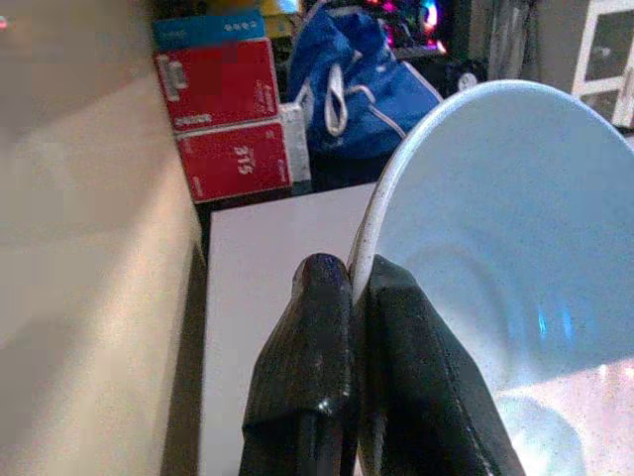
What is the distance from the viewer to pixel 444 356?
63 millimetres

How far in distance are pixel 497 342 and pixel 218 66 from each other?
49.9 centimetres

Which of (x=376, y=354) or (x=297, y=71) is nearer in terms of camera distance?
(x=376, y=354)

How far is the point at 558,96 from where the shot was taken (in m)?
0.114

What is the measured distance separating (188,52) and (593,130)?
50.5 centimetres

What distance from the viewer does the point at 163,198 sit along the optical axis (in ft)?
1.422

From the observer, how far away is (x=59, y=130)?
216 mm

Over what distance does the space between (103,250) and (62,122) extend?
7.6 cm

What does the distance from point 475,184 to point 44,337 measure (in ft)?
0.581

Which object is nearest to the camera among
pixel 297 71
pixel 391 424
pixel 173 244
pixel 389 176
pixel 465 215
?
pixel 391 424

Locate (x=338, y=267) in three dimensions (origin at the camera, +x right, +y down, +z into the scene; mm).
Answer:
(4, 6, 81)

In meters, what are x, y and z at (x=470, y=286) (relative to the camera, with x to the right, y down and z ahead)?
(0.057, 0.019, 0.152)

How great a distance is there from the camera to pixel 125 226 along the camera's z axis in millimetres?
292

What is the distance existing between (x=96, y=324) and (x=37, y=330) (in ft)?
0.184

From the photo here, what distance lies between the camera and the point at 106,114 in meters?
0.298

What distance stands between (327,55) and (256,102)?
0.541 ft

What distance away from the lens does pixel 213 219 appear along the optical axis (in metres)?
0.537

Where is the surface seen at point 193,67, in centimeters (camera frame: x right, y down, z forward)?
(-16.3, -21.9, 52.1)

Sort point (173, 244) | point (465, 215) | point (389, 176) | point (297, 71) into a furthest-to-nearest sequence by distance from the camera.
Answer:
point (297, 71), point (173, 244), point (465, 215), point (389, 176)

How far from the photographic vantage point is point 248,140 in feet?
1.893

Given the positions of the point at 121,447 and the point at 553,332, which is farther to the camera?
the point at 121,447

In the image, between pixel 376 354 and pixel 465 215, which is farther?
pixel 465 215

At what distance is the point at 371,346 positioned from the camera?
0.074 m
